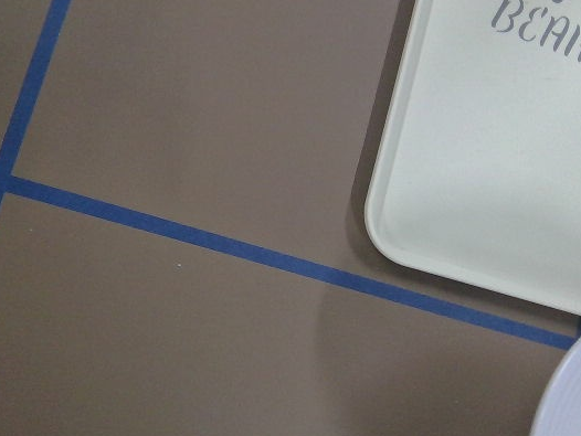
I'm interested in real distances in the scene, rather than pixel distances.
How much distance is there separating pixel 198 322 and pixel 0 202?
133 mm

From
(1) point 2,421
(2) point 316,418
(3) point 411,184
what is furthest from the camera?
(3) point 411,184

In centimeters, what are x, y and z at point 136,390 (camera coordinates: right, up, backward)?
(-9.0, -10.0, -29.7)

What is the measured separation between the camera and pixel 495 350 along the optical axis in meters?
0.353

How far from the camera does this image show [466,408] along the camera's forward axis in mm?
344

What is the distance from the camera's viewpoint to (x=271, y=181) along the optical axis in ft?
1.065

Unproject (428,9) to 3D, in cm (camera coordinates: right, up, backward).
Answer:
(9.4, 14.4, -35.6)

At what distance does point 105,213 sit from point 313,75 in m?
0.158

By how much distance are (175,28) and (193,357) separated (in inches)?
7.98

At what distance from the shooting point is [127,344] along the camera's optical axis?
0.298 metres

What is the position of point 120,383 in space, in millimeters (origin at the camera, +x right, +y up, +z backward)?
(-98, -96, -295)

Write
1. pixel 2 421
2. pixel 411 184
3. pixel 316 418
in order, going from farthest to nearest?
pixel 411 184
pixel 316 418
pixel 2 421

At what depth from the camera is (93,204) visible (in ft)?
0.980

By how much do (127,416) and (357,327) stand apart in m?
0.149

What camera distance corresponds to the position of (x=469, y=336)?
1.145ft

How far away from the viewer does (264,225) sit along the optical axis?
322 mm

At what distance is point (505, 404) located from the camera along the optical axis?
35.1 cm

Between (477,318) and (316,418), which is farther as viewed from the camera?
(477,318)

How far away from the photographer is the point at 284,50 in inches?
13.10

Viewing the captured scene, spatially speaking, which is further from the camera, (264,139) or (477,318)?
(477,318)

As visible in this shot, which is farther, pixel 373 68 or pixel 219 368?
pixel 373 68

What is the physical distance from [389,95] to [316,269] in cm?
12.7

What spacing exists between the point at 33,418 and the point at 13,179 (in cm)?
13.6
